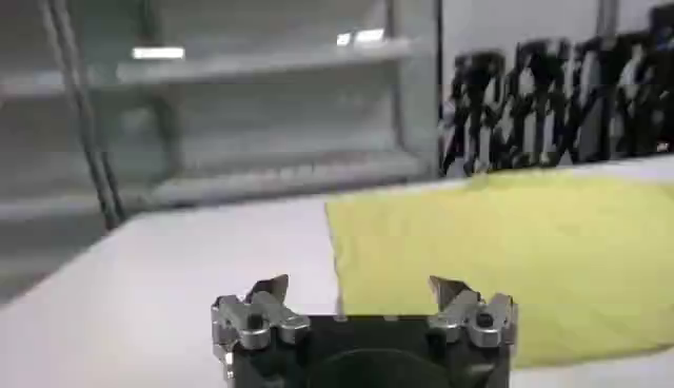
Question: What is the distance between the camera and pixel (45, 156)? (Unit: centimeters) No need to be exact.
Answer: 136

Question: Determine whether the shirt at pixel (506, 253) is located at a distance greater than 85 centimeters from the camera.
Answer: no

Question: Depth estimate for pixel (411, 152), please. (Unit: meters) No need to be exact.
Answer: 1.25

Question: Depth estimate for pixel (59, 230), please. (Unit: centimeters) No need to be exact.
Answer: 139

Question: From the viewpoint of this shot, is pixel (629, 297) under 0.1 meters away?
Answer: no

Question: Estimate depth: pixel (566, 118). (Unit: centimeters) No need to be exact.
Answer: 146

